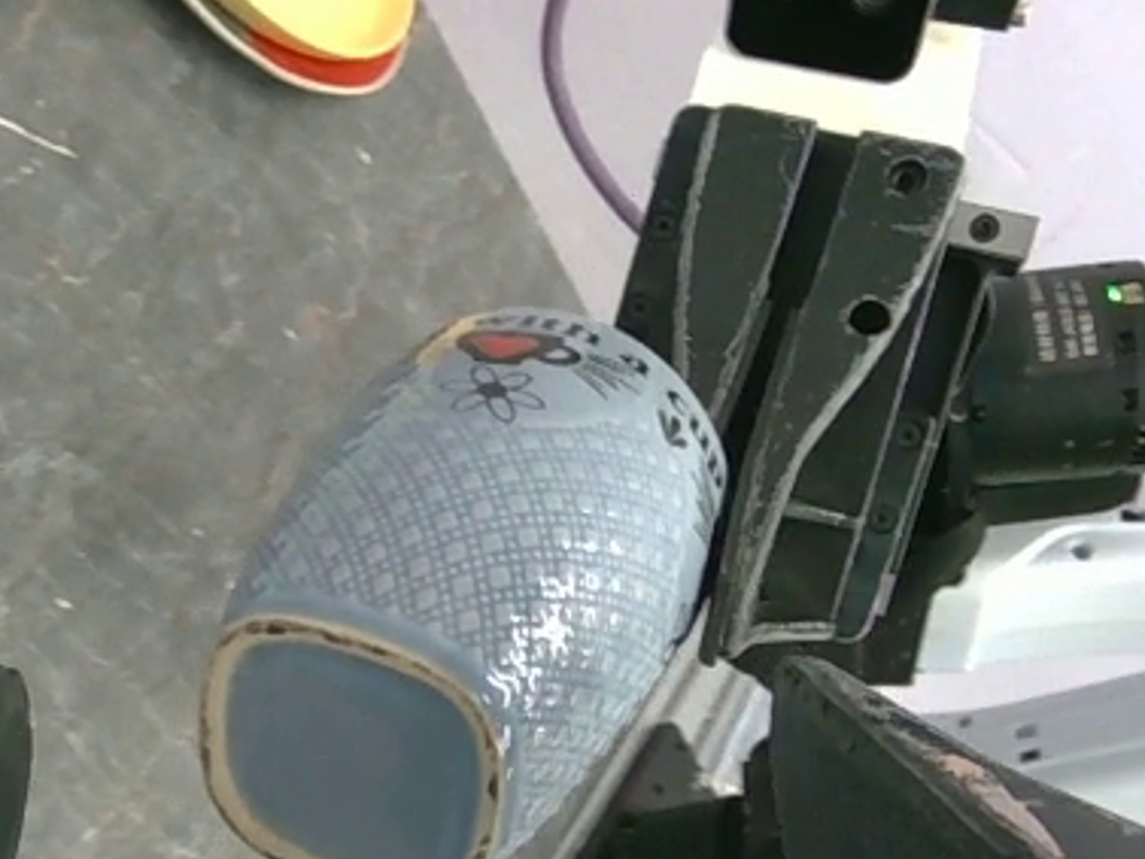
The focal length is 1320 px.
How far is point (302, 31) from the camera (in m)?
0.61
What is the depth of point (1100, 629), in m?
0.39
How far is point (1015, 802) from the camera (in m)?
0.10
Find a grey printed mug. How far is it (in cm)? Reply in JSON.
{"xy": [466, 602], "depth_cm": 16.2}
